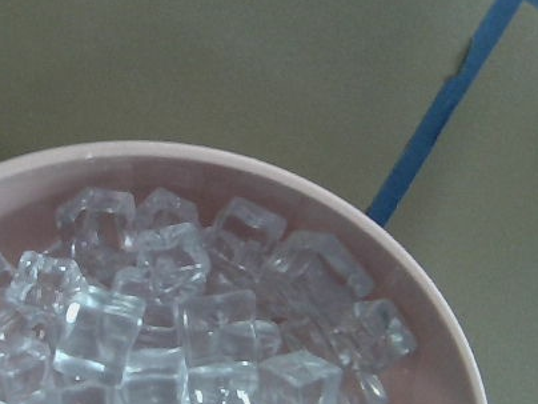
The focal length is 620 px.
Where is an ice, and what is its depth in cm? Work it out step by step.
Pixel: (297, 402)
Opposite edges: (260, 395), (337, 395)
Span in the image = 337 − 260 = 77 px
Actual span ≈ 2.6 cm
Depth = focal length × actual span ÷ span in the image = 620 × 2.6 ÷ 77 = 20.9 cm
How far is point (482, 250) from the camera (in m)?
0.268
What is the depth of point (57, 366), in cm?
19.4
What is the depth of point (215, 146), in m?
0.250
